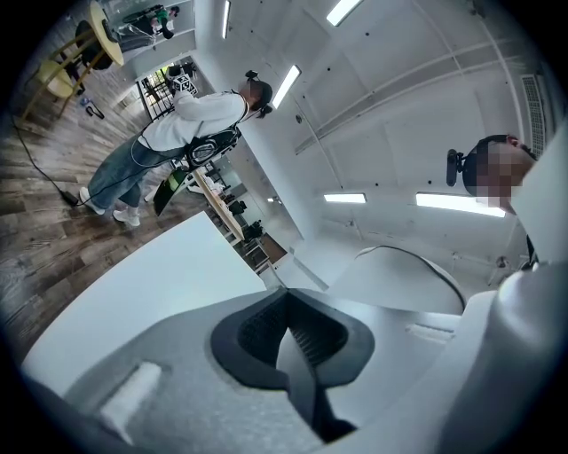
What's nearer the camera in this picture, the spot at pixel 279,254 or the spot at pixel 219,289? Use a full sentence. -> In this photo, of the spot at pixel 279,254 and the spot at pixel 219,289, the one closer to the camera is the spot at pixel 219,289.
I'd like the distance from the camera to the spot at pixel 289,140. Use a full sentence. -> Measured from the camera, the spot at pixel 289,140 is 12.5 ft away.
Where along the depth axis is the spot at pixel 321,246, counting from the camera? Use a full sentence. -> Seen from the camera, the spot at pixel 321,246 lies at a depth of 13.2 ft.
